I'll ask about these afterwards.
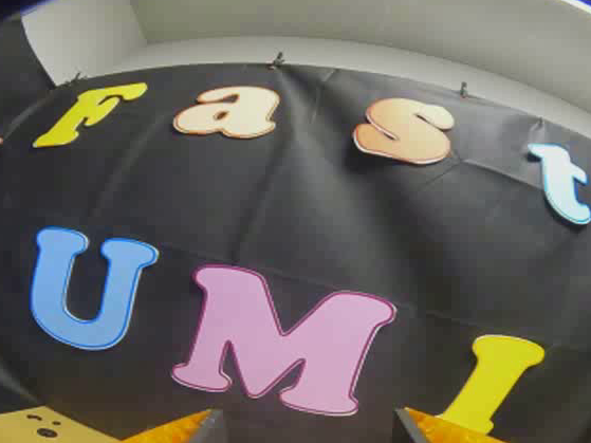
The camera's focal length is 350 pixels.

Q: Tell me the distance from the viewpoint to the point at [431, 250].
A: From the lens, the point at [431, 250] is about 65.8 cm away.
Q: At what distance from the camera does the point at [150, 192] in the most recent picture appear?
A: The depth at the point at [150, 192] in the most recent picture is 65.6 cm.
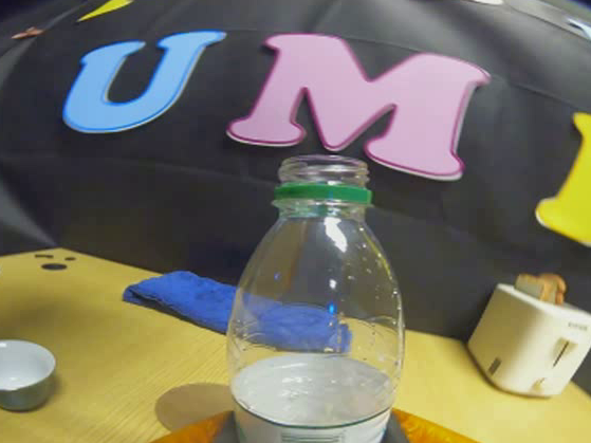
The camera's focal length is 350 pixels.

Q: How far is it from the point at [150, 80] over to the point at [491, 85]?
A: In the real scene, the point at [150, 80] and the point at [491, 85] are separated by 60.4 cm, point to point.
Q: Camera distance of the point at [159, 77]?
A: The point at [159, 77] lies at roughly 52.0 cm from the camera.
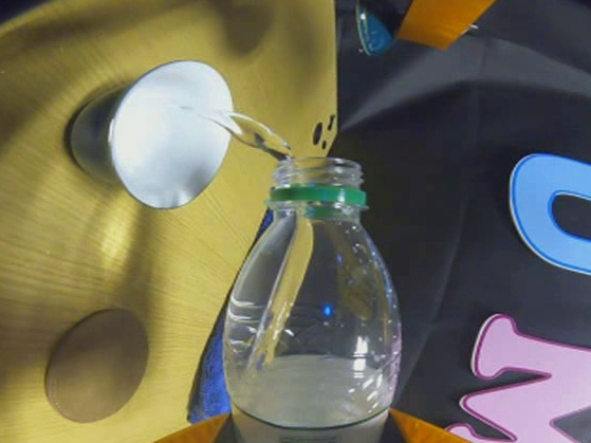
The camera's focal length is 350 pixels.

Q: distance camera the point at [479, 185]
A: The distance between the lens and the point at [479, 185] is 45.2 cm.
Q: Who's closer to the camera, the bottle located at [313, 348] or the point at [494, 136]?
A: Measured from the camera, the closer of the bottle located at [313, 348] and the point at [494, 136] is the bottle located at [313, 348].
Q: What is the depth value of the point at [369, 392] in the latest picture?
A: Looking through the camera, the point at [369, 392] in the latest picture is about 9.2 cm away.
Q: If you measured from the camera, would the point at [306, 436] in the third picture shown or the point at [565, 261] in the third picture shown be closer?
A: Of the point at [306, 436] in the third picture shown and the point at [565, 261] in the third picture shown, nearest the camera position is the point at [306, 436] in the third picture shown.
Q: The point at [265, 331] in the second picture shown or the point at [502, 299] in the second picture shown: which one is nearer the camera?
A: Comparing how far the point at [265, 331] in the second picture shown and the point at [502, 299] in the second picture shown are from the camera, the nearer is the point at [265, 331] in the second picture shown.
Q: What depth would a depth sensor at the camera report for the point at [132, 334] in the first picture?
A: The depth of the point at [132, 334] in the first picture is 59.3 cm.
